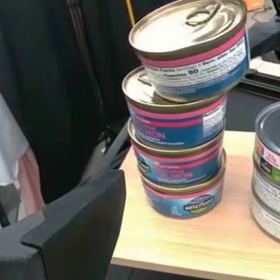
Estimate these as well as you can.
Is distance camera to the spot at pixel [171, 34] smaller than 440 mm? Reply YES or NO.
YES.
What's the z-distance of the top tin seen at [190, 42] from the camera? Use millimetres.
200
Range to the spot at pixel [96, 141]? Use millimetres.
2066
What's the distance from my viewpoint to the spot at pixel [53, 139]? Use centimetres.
158
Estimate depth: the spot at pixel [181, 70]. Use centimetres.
21
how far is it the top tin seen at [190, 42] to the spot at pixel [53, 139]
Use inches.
57
